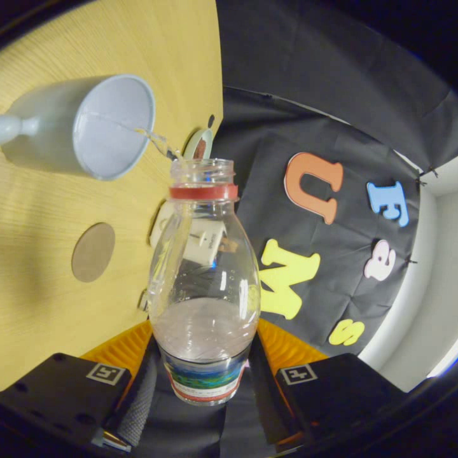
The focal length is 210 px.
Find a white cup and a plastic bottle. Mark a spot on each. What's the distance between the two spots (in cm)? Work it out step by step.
White cup: pixel (63, 132), depth ~ 8.6 cm
Plastic bottle: pixel (205, 284), depth ~ 9.1 cm
Gap in the image plane ~ 12.6 cm
Depth gap = 9.1 - 8.6 = 0.5 cm
Total distance = sqrt(gap in the image plane**2 + depth gap**2) = sqrt(12.6**2 + 0.5**2) = 12.6 cm
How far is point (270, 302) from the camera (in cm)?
83.4
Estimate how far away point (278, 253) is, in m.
0.830
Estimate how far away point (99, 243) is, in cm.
31.4
